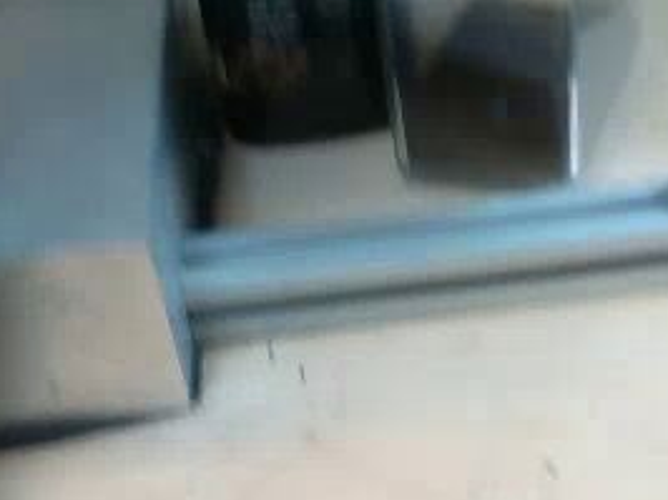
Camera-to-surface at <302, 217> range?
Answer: That's 62.8 cm.
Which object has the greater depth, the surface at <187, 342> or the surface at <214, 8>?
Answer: My answer is the surface at <214, 8>.
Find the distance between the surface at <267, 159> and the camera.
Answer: The depth is 66.7 cm.
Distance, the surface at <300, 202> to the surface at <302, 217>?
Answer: Somewhere around 1.2 cm.
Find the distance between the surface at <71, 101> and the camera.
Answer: The surface at <71, 101> sits about 57.0 cm away.
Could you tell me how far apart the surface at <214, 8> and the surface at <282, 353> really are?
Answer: I get 16.0 cm.
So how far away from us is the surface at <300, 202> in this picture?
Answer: Depth: 63.8 cm.
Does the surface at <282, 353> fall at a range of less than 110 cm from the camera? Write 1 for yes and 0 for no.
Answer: 1
